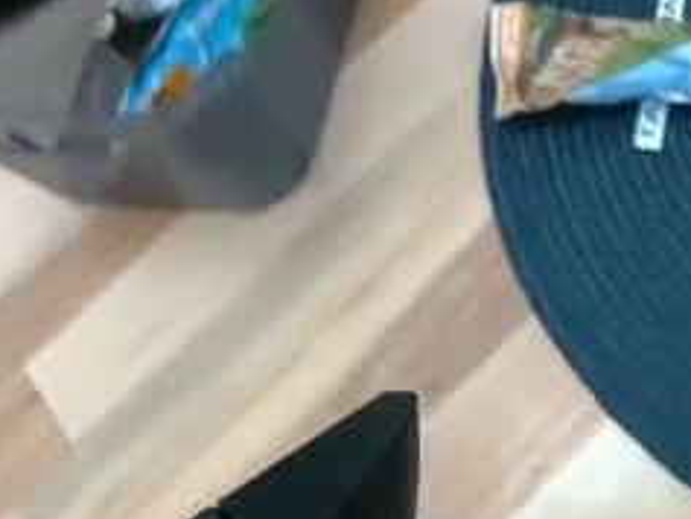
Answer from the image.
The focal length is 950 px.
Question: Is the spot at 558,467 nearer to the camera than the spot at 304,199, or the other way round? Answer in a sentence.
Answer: That would be the spot at 558,467.

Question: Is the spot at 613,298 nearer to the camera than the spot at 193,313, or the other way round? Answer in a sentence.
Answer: That would be the spot at 613,298.

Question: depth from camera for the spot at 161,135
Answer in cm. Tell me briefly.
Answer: Close to 31.9 cm.

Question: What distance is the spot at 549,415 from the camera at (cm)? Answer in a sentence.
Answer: That's 29.1 cm.

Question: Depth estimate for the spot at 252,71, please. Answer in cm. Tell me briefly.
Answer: Depth: 33.0 cm.

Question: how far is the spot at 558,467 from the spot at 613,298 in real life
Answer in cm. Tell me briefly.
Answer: Close to 5.7 cm.

